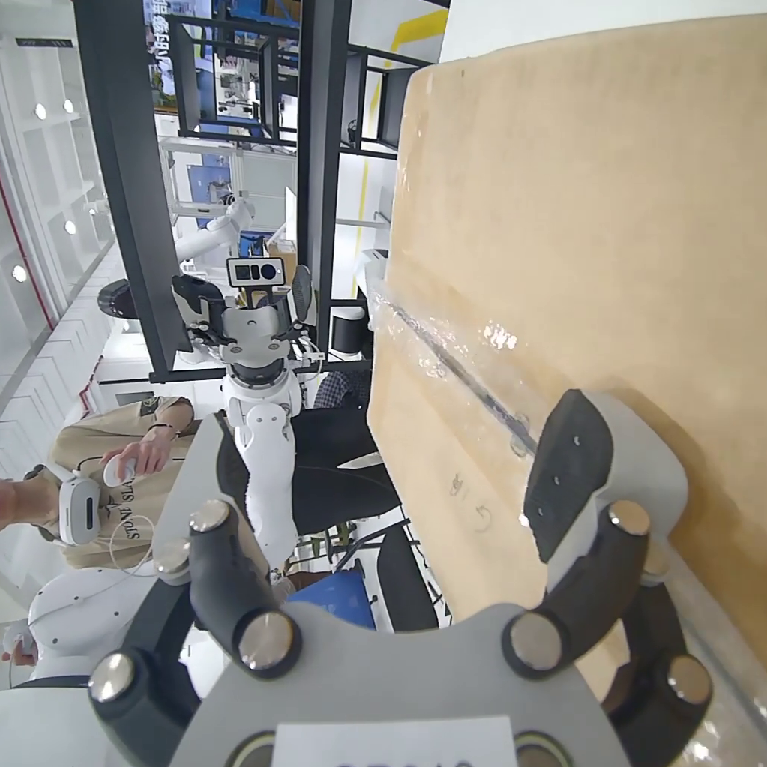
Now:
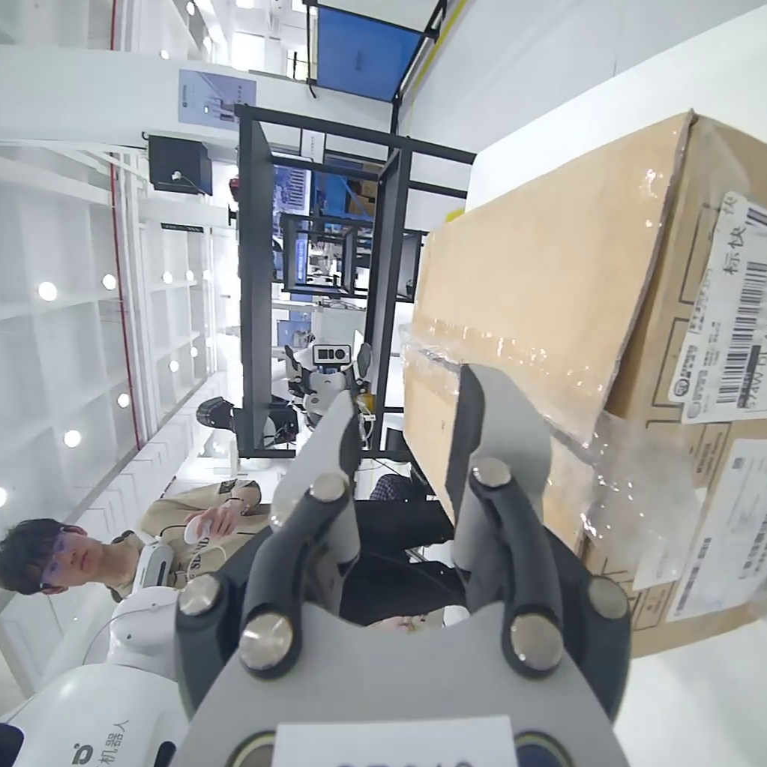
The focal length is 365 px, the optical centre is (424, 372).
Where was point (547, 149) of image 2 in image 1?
out of view
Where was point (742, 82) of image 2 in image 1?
out of view
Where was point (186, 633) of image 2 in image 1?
on the gripper
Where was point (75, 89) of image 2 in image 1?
out of view
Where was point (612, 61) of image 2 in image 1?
out of view
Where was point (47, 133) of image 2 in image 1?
out of view
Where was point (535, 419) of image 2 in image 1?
moved
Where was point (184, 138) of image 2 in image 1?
out of view
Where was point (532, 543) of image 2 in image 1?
on the gripper
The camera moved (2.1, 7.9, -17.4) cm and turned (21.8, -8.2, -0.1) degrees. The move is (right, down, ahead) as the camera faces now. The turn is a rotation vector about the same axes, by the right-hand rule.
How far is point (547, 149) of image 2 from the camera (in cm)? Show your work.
Same point in image 1: out of view, so can't triangulate
Estimated depth ≈ 46.9 cm
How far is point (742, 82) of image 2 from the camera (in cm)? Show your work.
Same point in image 1: out of view, so can't triangulate
Estimated depth ≈ 22.7 cm
